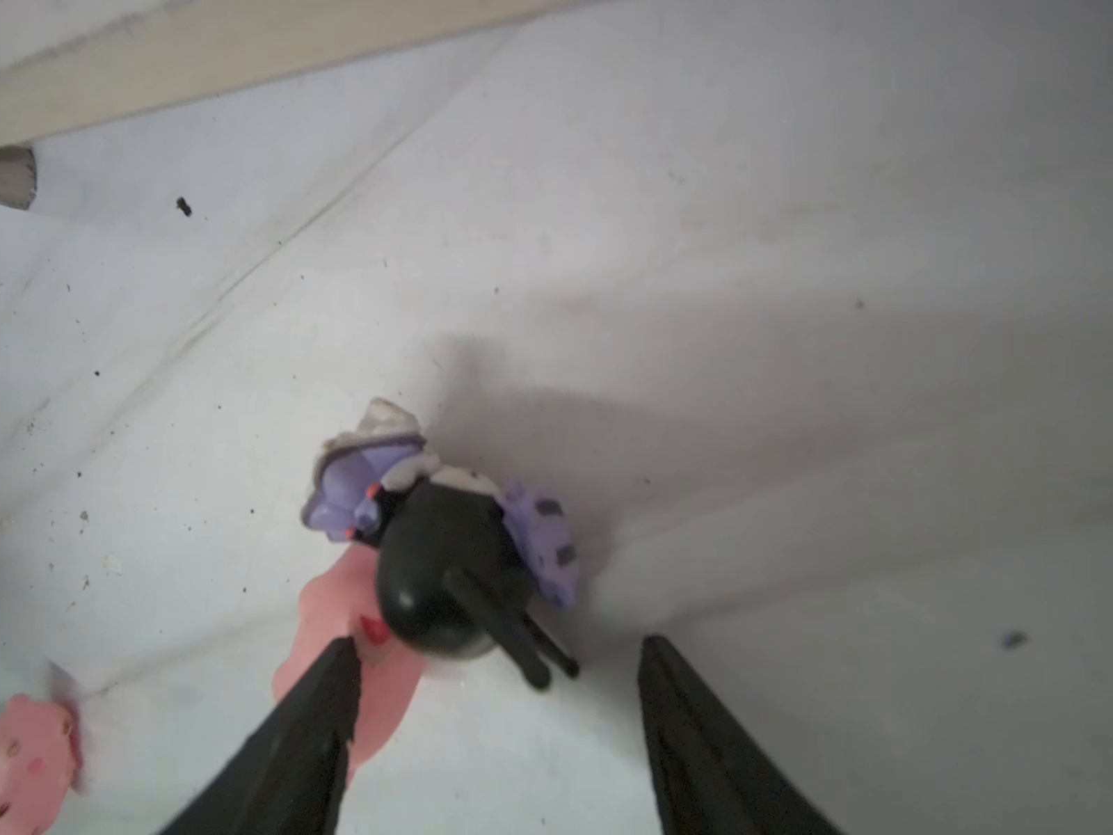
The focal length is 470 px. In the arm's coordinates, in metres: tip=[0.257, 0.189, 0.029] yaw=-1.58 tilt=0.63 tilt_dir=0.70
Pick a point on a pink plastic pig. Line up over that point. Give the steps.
Pink plastic pig: at (23, 763)
Where the gripper would land: (490, 661)
Error right in the picture ≈ -0.206 m
Error up in the picture ≈ -0.086 m
Picture right, in the arm's axes = (cos(yaw), sin(yaw)) = (cos(-1.58), sin(-1.58)) = (-0.009, -1.000)
Picture up, in the arm's axes = (-sin(yaw), cos(yaw)) = (1.000, -0.009)
Move = error right · picture right + error up · picture up = -0.206 · (-0.009, -1.000) + (-0.086) · (1.000, -0.009) = (-0.084, 0.207) m
Goal = tip + move = (0.257, 0.189) + (-0.084, 0.207) = (0.173, 0.396) m
Length of the move = √((-0.084)² + 0.207²) = 0.223 m
Lined up before moving (within 0.02 m)? 0.223 ≥ 0.02, so no
